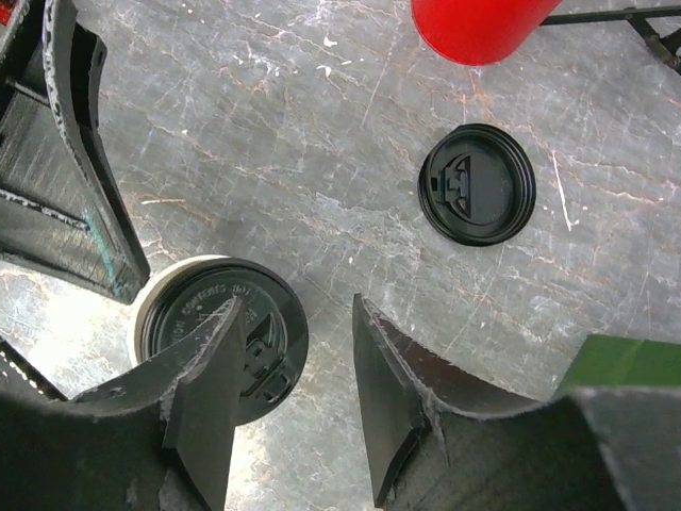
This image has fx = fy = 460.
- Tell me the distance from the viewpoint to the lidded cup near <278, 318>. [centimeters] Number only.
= 24.4
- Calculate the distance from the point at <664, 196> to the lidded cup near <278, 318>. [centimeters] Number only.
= 36.2
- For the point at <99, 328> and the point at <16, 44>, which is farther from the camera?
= point at <99, 328>
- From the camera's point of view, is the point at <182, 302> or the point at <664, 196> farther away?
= point at <664, 196>
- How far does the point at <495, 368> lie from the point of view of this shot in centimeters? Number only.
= 37.9
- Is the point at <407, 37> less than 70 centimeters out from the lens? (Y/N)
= Y
